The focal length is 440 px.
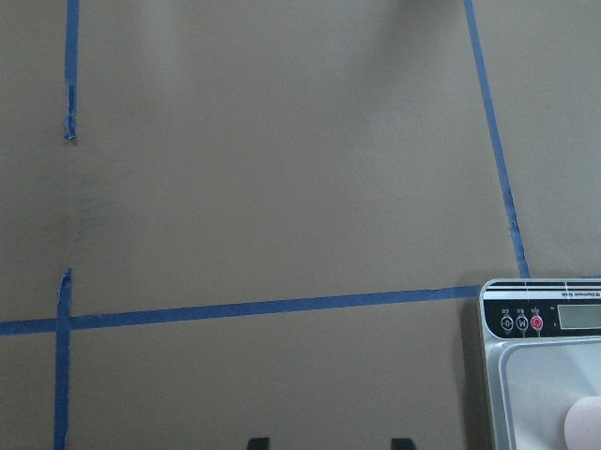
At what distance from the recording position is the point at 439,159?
0.42 meters

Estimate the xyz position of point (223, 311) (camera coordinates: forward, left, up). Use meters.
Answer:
(0.353, 0.062, -0.068)

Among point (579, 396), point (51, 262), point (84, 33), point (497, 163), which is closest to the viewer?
point (51, 262)

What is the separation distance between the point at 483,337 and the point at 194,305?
24.3 centimetres

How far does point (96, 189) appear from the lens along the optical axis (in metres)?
0.36

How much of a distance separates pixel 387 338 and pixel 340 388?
58mm

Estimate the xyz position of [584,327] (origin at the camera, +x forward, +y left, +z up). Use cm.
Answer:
(39.1, -25.5, -9.0)

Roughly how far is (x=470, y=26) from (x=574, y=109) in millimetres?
145

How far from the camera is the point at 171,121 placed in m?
0.38

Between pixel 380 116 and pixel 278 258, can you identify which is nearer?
pixel 278 258

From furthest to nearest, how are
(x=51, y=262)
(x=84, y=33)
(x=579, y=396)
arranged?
(x=84, y=33), (x=579, y=396), (x=51, y=262)

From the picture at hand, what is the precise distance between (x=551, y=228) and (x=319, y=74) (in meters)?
0.27

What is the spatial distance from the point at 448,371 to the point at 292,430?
0.469 ft

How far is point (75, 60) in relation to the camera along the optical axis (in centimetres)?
37.7

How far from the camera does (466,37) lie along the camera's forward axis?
0.47 m

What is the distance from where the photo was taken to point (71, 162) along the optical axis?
0.36m

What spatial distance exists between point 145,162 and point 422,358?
0.29 metres

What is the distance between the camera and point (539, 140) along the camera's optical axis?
1.489 ft

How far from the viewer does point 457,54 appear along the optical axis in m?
0.46

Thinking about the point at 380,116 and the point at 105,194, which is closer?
the point at 105,194

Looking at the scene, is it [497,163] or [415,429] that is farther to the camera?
[497,163]

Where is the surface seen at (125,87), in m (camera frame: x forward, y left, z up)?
(0.380, 0.153, 0.122)

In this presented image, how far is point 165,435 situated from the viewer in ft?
1.06
